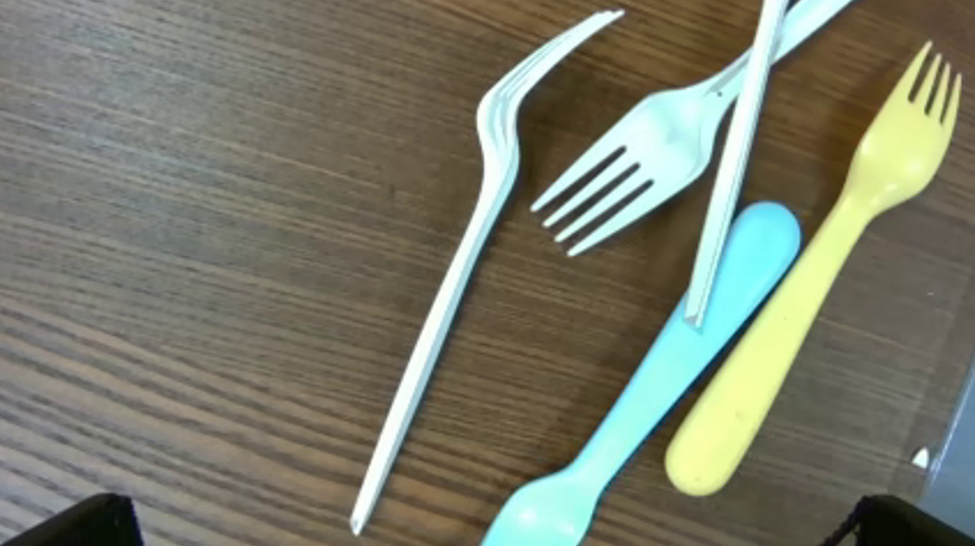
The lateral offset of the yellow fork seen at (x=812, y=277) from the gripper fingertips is 4 inches to the right.
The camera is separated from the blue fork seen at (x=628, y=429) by 9 inches.
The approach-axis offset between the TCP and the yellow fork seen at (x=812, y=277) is 5 inches.
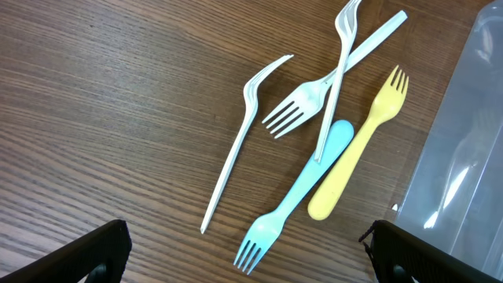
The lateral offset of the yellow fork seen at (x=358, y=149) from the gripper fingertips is 4 inches to the right.
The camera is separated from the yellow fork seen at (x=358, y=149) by 9 inches.
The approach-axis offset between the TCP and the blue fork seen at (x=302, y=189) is 4 inches.
